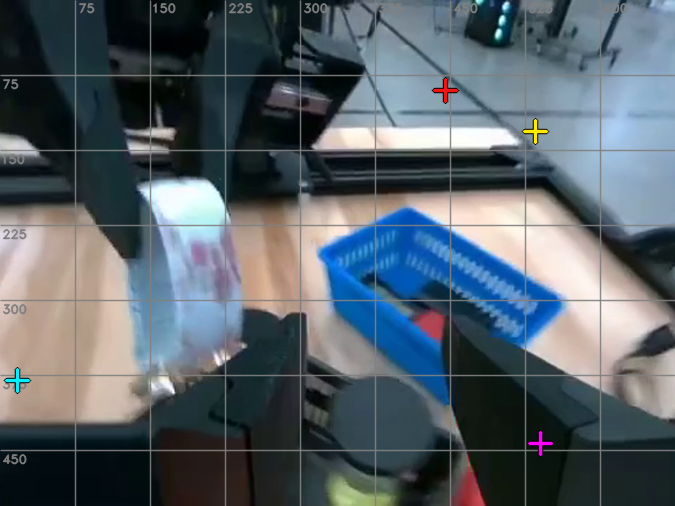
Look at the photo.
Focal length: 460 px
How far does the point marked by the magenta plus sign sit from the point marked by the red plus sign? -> Around 3.76 m.
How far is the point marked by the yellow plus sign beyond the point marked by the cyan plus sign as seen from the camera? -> Around 2.74 m.
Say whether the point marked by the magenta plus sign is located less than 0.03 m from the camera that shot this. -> No.
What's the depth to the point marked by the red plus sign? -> Around 3.51 m.
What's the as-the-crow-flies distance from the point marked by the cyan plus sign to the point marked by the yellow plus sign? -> Around 3.27 m.
